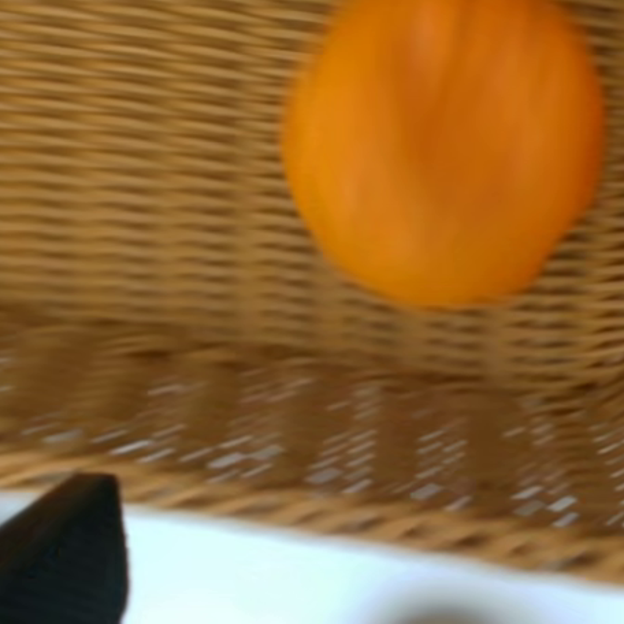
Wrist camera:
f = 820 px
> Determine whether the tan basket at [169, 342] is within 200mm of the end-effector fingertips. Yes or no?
Yes.
